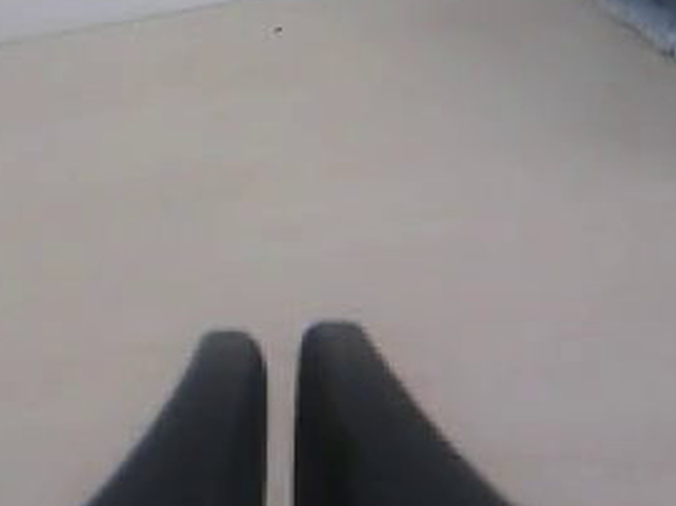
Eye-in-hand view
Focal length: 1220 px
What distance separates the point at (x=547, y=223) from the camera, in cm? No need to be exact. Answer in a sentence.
The camera sees the point at (x=547, y=223) at a depth of 46 cm.
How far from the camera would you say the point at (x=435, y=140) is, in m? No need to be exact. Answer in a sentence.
The z-distance from the camera to the point at (x=435, y=140) is 0.52 m.
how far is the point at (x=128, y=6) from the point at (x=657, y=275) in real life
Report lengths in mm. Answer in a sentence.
distance from the point at (x=657, y=275) to the point at (x=128, y=6) is roughly 354 mm
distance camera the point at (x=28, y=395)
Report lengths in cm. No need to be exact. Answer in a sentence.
The z-distance from the camera to the point at (x=28, y=395) is 43 cm.
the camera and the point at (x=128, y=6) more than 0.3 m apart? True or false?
True
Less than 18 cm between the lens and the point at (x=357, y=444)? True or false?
True
